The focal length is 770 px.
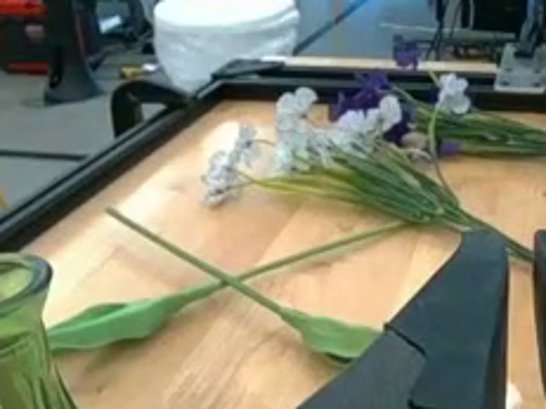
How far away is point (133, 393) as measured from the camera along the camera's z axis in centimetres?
39.7

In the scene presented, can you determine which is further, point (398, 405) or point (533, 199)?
point (533, 199)

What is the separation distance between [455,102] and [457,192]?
5.53 inches

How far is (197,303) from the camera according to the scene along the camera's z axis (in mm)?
464

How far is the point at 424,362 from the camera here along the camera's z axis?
68mm

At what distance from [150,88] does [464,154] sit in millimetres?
308

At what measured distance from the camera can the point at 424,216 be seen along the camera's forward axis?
1.711 feet

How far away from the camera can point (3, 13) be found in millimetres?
4197

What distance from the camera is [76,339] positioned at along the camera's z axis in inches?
16.29

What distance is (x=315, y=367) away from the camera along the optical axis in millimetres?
397

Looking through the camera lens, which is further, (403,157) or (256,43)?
(256,43)

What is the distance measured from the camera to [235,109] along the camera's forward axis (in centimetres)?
78.3

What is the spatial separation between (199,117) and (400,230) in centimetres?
31.2

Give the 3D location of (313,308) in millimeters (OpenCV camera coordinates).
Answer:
(24, 59, 446)

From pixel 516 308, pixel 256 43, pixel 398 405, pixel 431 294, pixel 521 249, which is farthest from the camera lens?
pixel 256 43

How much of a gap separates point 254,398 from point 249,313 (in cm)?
7.4

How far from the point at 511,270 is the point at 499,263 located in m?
0.38

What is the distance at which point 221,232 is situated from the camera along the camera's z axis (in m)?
0.55

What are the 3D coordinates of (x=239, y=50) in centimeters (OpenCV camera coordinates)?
(-9.7, -48.8, 248.4)

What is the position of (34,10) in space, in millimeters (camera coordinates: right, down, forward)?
(-1168, -984, 4144)

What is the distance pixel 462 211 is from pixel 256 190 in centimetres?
16.3

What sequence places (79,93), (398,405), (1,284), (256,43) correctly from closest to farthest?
(398,405) < (1,284) < (256,43) < (79,93)
